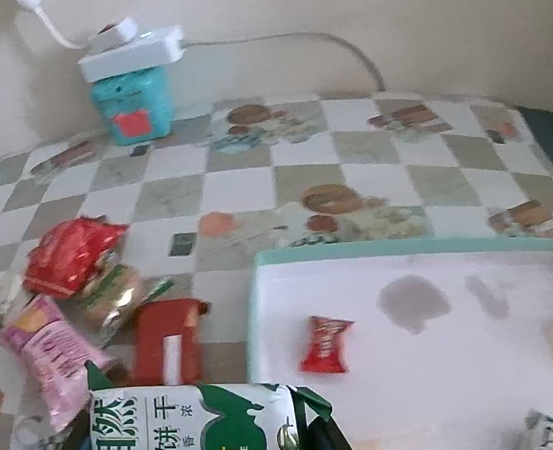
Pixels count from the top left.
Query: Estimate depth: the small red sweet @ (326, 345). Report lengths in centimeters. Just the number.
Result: 21.8
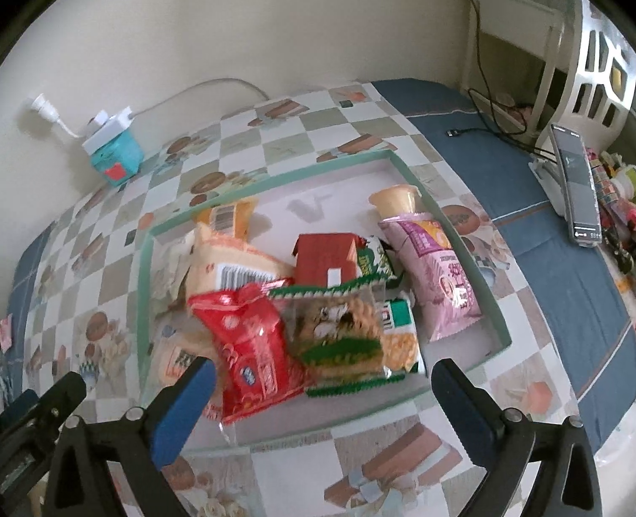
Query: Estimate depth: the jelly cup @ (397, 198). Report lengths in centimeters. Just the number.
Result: 20.9
